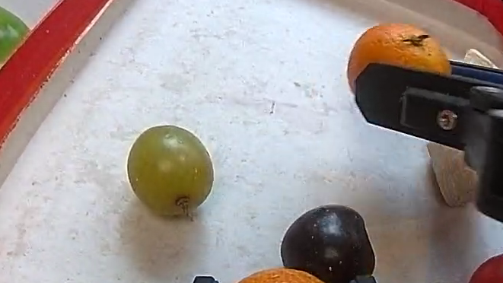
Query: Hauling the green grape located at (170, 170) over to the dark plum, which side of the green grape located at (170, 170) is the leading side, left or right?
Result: right
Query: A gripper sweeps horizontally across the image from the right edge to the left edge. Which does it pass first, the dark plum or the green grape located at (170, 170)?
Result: the dark plum
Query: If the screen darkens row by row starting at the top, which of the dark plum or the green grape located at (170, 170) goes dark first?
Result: the green grape
